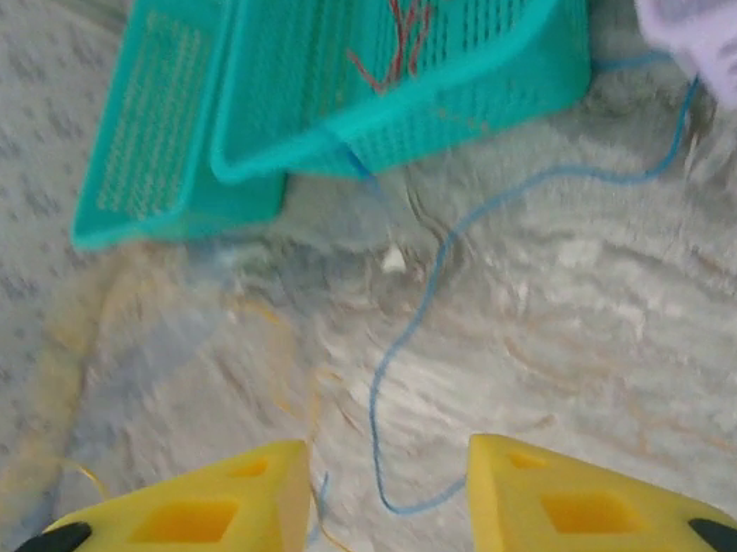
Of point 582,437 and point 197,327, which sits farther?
point 197,327

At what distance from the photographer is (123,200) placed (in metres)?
0.602

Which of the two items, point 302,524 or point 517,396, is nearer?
point 302,524

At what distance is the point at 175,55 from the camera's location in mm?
647

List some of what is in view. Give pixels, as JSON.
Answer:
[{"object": "loose blue cable", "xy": [413, 323]}]

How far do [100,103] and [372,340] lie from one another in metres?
0.661

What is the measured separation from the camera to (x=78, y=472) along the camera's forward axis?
2.219 feet

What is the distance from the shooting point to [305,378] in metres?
0.419

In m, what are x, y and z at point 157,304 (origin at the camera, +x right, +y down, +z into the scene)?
(-0.241, 0.033, 0.634)

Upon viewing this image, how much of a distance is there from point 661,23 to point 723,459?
174 mm

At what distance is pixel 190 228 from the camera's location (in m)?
0.512

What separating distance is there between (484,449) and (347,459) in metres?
0.301

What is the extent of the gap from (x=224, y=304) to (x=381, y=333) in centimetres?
21.1

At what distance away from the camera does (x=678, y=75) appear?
26.9 cm

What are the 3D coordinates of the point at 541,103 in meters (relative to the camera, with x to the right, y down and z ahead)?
(0.095, -0.095, 0.295)

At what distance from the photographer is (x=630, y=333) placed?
0.258 meters

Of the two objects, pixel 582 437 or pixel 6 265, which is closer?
pixel 582 437

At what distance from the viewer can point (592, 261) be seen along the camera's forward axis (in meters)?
0.280
